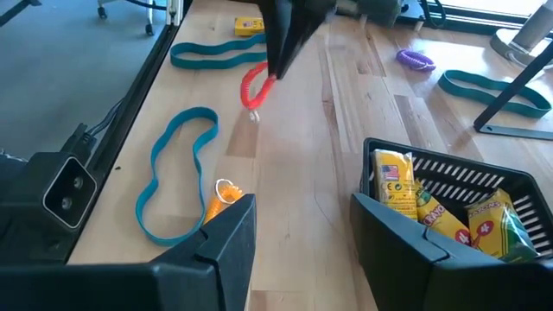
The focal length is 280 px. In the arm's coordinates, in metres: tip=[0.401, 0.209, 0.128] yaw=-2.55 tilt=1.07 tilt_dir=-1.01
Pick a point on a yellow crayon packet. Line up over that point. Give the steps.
Yellow crayon packet: pixel (499, 237)
Spot straight below the gripper: (284, 294)
Offset right in the picture ≈ 0.153 m
Offset up in the picture ≈ 0.029 m
Picture right, in the arm's axes = (cos(yaw), sin(yaw)) = (cos(-2.55), sin(-2.55)) = (-0.830, -0.558)
Picture up, in the arm's axes = (-sin(yaw), cos(yaw)) = (0.558, -0.830)
Move = offset right × picture right + offset up × picture up = 0.153 × (-0.830, -0.558) + 0.029 × (0.558, -0.830) = (-0.111, -0.109) m
Goal = tip + move = (0.401, 0.209) + (-0.111, -0.109) = (0.290, 0.100) m
Distance to move = √((-0.111)² + (-0.109)²) = 0.156 m
Already lined up (within 0.02 m)? 0.156 ≥ 0.02, so no
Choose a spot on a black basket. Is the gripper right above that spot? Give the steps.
Black basket: pixel (460, 180)
Spot straight below the gripper: (284, 294)
Offset right in the picture ≈ 0.164 m
Offset up in the picture ≈ 0.095 m
Picture right, in the arm's axes = (cos(yaw), sin(yaw)) = (cos(-2.55), sin(-2.55)) = (-0.830, -0.558)
Picture up, in the arm's axes = (-sin(yaw), cos(yaw)) = (0.558, -0.830)
Move = offset right × picture right + offset up × picture up = 0.164 × (-0.830, -0.558) + 0.095 × (0.558, -0.830) = (-0.083, -0.170) m
Goal = tip + move = (0.401, 0.209) + (-0.083, -0.170) = (0.318, 0.039) m
Distance to move = √((-0.083)² + (-0.170)²) = 0.189 m
Lined up (within 0.02 m)? 0.189 ≥ 0.02, so no
